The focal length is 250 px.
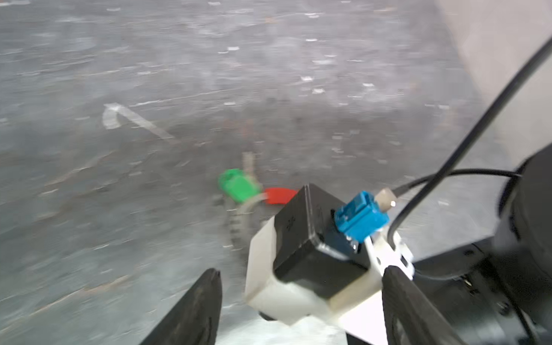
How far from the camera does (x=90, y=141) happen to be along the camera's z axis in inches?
9.75

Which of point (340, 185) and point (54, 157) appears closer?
point (54, 157)

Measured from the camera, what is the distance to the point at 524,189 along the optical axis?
0.076 metres

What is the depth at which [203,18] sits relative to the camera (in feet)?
1.060

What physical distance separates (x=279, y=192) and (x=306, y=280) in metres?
0.204

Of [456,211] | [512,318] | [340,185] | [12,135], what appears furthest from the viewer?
[456,211]

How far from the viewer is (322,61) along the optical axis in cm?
38.7

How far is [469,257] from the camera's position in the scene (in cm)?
13.4

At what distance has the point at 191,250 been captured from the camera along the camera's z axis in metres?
0.258

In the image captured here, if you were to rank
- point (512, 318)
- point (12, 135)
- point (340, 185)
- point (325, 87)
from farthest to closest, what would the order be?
point (325, 87) > point (340, 185) > point (12, 135) > point (512, 318)

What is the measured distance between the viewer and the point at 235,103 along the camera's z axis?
1.021 ft

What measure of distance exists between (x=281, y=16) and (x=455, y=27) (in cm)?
59.9

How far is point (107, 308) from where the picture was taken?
22.8 centimetres

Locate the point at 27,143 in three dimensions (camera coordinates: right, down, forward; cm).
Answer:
(-20.5, -2.5, 23.2)

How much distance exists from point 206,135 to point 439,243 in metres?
0.375

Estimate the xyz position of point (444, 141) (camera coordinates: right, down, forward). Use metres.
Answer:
(0.334, -0.057, 0.463)

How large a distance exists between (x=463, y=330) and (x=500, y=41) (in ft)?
2.484

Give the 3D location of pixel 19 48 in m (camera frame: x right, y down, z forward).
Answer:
(-0.233, -0.107, 0.244)

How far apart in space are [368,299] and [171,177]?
0.219 meters

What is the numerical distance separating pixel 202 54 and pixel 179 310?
295 mm

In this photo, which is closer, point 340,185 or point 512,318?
point 512,318

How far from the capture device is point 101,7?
278 millimetres
